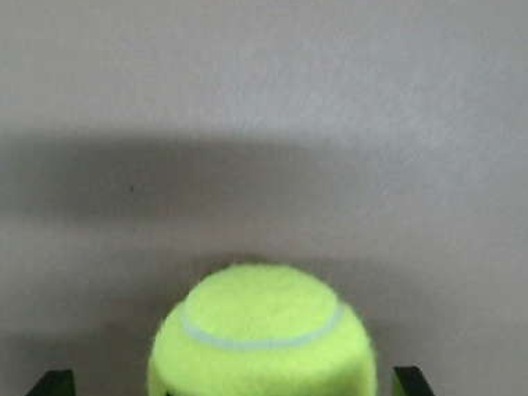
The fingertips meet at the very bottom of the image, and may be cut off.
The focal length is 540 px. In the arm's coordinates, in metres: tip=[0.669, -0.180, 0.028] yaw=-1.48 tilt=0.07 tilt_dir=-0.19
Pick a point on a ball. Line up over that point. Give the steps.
Ball: at (263, 385)
Where the gripper would land: (234, 381)
Gap right in the image ~ 0.009 m
Gap up in the image ~ 0.010 m
Image right, in the arm's axes = (cos(yaw), sin(yaw)) = (cos(-1.48), sin(-1.48)) = (0.091, -0.996)
Image up, in the arm's axes = (-sin(yaw), cos(yaw)) = (0.996, 0.091)
Move = gap right * image right + gap up * image up = 0.009 * (0.091, -0.996) + 0.010 * (0.996, 0.091) = (0.011, -0.008) m
New position = tip + move = (0.669, -0.180) + (0.011, -0.008) = (0.680, -0.188) m
Distance to move = sqrt(0.011**2 + (-0.008)**2) = 0.014 m
Lined up already (within 0.02 m)? 0.014 < 0.02, so yes
